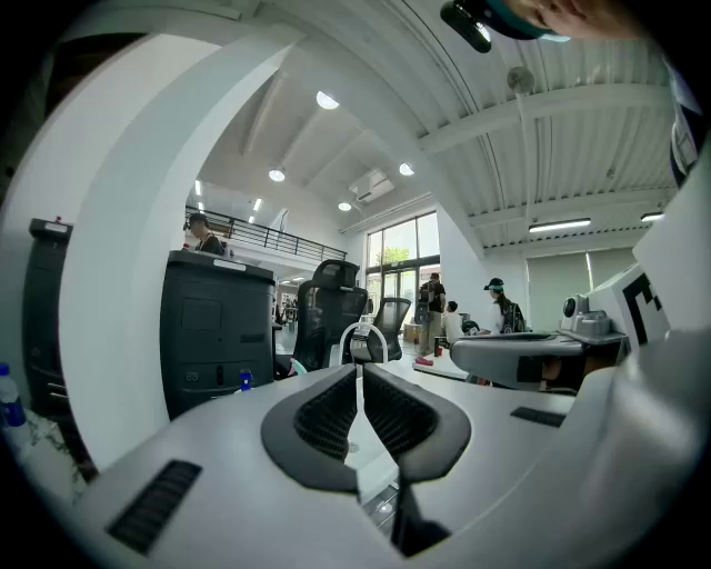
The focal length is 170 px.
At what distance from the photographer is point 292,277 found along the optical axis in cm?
606.3

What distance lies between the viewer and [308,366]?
0.93 metres

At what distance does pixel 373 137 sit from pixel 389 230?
3.43 m

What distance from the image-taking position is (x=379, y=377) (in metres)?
0.09

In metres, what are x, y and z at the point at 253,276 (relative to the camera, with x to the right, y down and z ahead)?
(-0.468, -0.035, 0.690)

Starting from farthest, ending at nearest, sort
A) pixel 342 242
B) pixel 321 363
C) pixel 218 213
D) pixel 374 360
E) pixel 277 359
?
1. pixel 342 242
2. pixel 218 213
3. pixel 374 360
4. pixel 277 359
5. pixel 321 363

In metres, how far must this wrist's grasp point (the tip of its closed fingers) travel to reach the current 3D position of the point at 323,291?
0.84

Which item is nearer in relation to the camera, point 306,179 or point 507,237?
point 507,237

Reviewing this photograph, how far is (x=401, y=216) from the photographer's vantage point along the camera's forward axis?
5658mm

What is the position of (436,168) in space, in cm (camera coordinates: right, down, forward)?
(90.2, -132.4, 159.2)

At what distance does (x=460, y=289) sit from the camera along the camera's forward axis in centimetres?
416.7

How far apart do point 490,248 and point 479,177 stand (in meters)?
2.82

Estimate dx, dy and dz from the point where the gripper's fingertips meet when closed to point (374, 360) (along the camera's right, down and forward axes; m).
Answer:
(0.133, 0.552, 1.138)

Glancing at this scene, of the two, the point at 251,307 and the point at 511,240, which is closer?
the point at 251,307

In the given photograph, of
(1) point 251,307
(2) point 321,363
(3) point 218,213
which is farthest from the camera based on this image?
(3) point 218,213

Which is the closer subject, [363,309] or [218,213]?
[363,309]

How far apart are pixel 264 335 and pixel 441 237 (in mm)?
5217

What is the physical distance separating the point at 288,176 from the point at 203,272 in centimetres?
632.0

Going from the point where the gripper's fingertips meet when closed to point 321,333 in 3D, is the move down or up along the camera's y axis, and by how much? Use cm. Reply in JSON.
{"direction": "down", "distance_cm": 25.2}

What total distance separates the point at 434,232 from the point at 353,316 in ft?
16.59

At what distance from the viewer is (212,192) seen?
3924mm

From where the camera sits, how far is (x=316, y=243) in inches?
250.69

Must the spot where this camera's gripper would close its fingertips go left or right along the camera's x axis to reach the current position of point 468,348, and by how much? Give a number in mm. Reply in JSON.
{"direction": "right", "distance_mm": 71}

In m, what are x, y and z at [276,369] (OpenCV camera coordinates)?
(-0.530, 0.562, 0.967)

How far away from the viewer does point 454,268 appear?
4329 mm

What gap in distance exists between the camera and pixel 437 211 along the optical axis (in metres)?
4.86

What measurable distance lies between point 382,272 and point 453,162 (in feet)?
15.78
